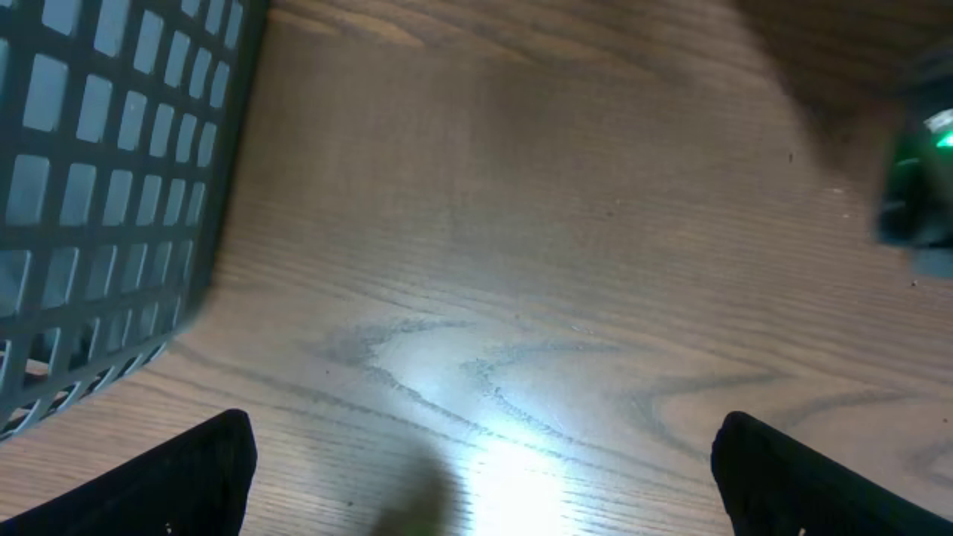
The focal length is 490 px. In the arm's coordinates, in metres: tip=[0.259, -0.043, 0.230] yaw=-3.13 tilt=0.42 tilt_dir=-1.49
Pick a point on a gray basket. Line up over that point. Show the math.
Gray basket: at (127, 69)
Where the gripper would land: (489, 304)
Offset right in the picture ≈ -0.159 m
Offset up in the picture ≈ 0.116 m
Picture right, in the arm's axes = (cos(yaw), sin(yaw)) = (cos(-3.13), sin(-3.13)) = (-1.000, -0.012)
Picture up, in the arm's axes = (-sin(yaw), cos(yaw)) = (0.012, -1.000)
Move = offset right · picture right + offset up · picture up = -0.159 · (-1.000, -0.012) + 0.116 · (0.012, -1.000) = (0.160, -0.114) m
Goal = tip + move = (0.259, -0.043) + (0.160, -0.114) = (0.419, -0.157) m
Length of the move = √(0.160² + (-0.114)²) = 0.196 m
Lined up already (within 0.02 m)? 0.196 ≥ 0.02, so no
